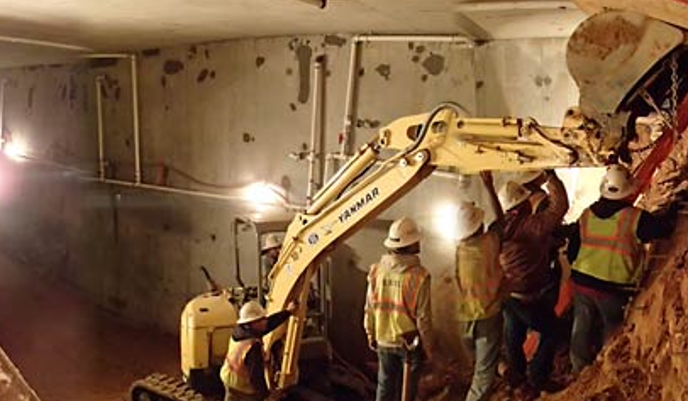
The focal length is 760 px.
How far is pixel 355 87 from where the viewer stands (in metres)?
9.75

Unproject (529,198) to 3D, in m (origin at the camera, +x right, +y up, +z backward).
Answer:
(1.66, 0.02, -6.74)

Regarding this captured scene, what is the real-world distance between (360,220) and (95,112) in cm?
950

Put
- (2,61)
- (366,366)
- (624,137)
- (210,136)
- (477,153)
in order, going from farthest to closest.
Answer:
1. (2,61)
2. (210,136)
3. (366,366)
4. (477,153)
5. (624,137)

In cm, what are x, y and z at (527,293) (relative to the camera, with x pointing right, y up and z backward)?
(157, -80, -640)

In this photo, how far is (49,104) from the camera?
15.8 meters

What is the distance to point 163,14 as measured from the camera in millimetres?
8813

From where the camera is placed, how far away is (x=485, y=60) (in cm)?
849

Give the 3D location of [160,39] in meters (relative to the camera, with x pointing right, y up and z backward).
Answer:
(-2.67, 2.34, -11.35)

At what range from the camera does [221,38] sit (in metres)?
11.1

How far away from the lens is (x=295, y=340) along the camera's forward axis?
7079mm

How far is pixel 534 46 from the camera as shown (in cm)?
797

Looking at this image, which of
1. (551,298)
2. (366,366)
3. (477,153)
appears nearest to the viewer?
(477,153)

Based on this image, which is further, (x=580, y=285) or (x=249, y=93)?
(x=249, y=93)

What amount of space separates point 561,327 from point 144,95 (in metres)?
8.72

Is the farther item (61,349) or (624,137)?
(61,349)

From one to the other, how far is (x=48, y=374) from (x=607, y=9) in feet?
31.3

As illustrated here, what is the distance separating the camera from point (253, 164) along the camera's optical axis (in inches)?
437

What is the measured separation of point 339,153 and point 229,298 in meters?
2.54

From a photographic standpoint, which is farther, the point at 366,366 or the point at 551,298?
the point at 366,366

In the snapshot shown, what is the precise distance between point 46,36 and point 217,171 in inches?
117

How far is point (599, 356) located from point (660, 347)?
73 cm

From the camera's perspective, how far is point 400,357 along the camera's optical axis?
645 cm
